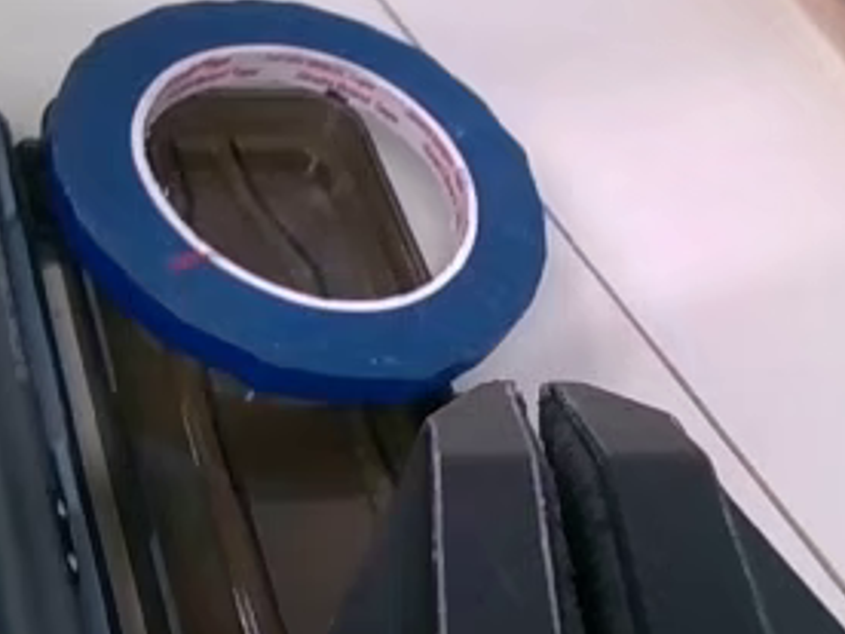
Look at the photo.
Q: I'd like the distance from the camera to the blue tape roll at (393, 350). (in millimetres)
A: 250mm
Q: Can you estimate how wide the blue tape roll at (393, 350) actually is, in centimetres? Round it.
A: 11cm
